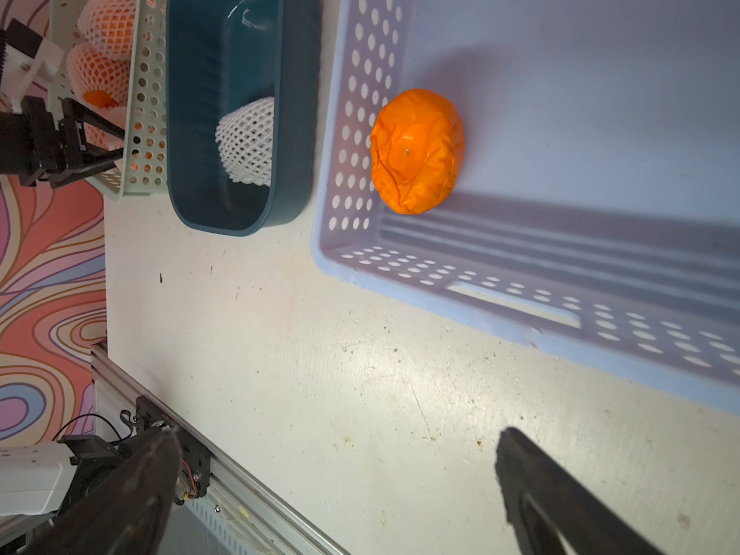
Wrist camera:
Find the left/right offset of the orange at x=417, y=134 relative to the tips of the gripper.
4.8 cm right.

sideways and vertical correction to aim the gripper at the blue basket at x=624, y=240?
17.1 cm right; 0.8 cm up.

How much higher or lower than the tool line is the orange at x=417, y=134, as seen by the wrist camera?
6.0 cm up.

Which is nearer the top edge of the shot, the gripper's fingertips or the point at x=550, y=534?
The gripper's fingertips.

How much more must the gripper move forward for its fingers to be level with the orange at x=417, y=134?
~16.7 cm.

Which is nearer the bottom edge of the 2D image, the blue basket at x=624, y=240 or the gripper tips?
The gripper tips.

